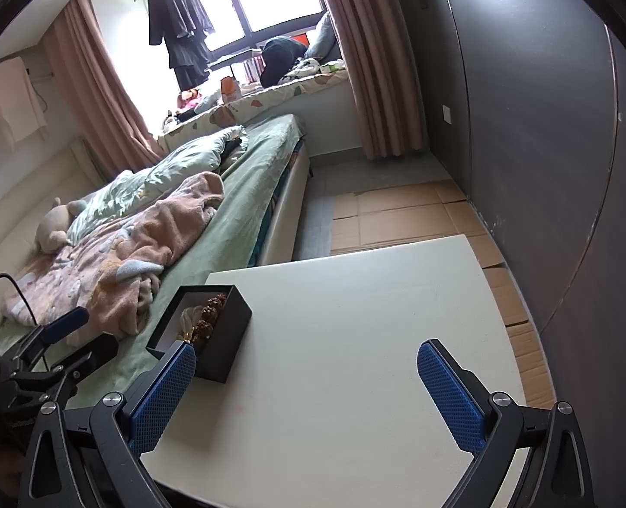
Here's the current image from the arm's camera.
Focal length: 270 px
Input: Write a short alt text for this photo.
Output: Robot grippers over a bedroom table
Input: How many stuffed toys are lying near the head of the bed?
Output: There is one stuffed toy near the head of the bed.
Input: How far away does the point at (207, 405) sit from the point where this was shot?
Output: ~265 mm
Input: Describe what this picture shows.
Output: A bedroom with an unmade bed under a bright window, a white table holding an open black box, and dark gripper fingers with blue pads in the foreground.
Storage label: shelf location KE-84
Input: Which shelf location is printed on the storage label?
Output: The shelf location is KE-84.
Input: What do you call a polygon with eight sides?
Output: An octagon
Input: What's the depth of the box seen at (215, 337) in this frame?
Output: ~280 mm
